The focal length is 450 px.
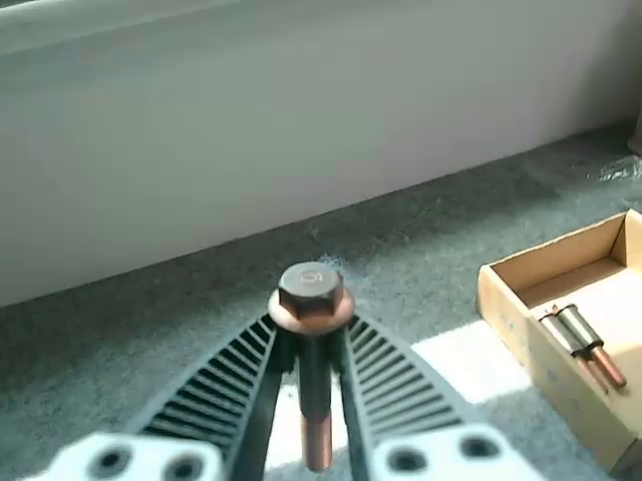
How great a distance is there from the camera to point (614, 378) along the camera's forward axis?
12.65 inches

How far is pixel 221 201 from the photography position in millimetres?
483

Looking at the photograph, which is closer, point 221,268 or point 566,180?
point 221,268

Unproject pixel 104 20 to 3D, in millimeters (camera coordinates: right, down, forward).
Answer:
(-158, -161, 333)

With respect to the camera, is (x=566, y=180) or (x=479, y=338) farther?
(x=566, y=180)

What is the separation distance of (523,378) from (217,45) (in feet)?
1.200

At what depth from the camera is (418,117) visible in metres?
0.496

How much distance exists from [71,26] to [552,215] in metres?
0.465

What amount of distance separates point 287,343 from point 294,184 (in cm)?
39.4

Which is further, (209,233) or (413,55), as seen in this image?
(209,233)

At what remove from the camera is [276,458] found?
0.317 m

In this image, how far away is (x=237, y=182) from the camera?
475 mm

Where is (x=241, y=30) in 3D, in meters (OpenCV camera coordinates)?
(-0.068, -0.180, 0.389)

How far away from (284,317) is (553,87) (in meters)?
0.536

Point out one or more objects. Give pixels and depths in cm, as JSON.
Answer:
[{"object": "bolt", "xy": [312, 299], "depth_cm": 11.3}]

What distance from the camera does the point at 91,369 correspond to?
0.398 metres

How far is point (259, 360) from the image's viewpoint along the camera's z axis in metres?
0.102

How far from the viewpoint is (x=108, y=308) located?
1.495ft
